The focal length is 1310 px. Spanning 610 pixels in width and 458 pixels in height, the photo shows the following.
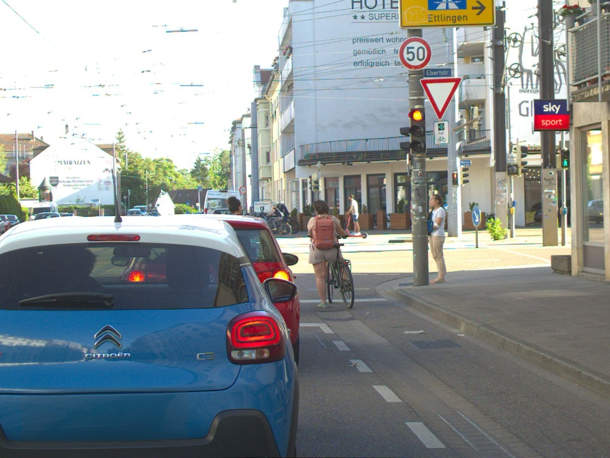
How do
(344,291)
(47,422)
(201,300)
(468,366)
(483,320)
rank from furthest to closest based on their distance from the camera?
(344,291)
(483,320)
(468,366)
(201,300)
(47,422)

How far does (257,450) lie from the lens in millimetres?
5595

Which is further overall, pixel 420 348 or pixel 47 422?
pixel 420 348

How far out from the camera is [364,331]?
17.0m

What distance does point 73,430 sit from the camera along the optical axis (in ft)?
18.1

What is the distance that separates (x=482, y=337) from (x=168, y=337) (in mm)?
10050

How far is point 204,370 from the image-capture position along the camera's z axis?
5.61 metres

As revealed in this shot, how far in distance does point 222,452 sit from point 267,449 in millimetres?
194

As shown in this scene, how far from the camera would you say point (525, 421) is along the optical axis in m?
9.30

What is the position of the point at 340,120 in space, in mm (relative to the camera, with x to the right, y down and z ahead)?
(2001, -6089, 73844)

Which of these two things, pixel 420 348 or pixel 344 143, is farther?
pixel 344 143

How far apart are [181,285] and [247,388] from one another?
0.54 m

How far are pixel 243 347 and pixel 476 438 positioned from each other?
368 cm

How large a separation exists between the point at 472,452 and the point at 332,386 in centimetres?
316

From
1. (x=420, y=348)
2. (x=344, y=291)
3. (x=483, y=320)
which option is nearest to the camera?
(x=420, y=348)

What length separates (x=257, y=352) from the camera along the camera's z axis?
586cm

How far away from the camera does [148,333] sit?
565 cm

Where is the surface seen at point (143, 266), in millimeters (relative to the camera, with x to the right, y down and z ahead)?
(-716, 168, 5807)

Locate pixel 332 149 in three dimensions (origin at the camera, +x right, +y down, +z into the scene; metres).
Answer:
(1.53, -4.49, 73.86)

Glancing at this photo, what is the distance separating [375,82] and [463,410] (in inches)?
2550

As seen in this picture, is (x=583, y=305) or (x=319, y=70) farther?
(x=319, y=70)

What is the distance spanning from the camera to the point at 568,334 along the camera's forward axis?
45.7 feet

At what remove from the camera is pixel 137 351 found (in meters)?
5.58
